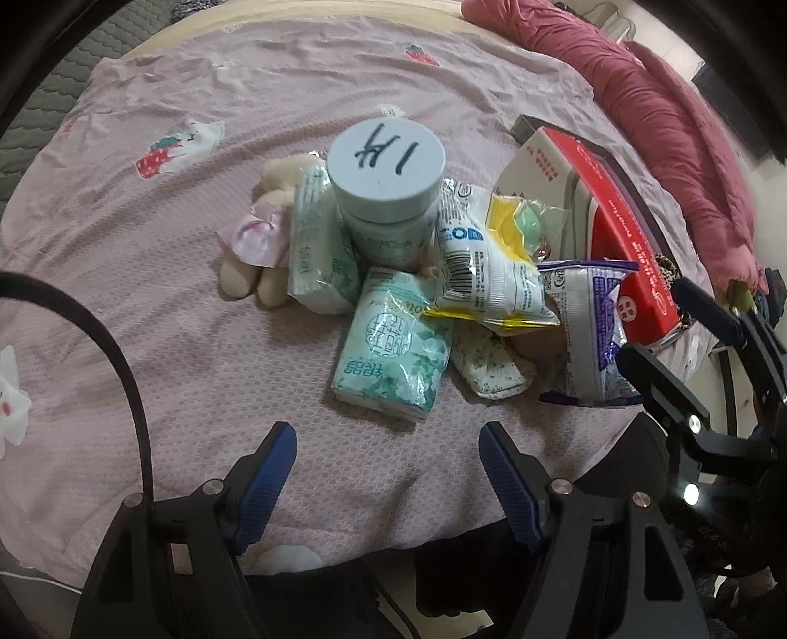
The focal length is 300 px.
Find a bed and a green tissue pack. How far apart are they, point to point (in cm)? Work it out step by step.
Bed: at (147, 305), depth ≈ 14.7 cm
Green tissue pack: at (393, 344), depth ≈ 15.3 cm
Difference in the image plane ≈ 16.0 cm
Depth difference = 15.3 - 14.7 = 0.6 cm
Total distance = √(difference in the image plane² + depth difference²) = √(16.0² + 0.6²) = 16.0 cm
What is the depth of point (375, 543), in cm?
15.2
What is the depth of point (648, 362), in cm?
9.2
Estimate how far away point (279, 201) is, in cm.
15.9
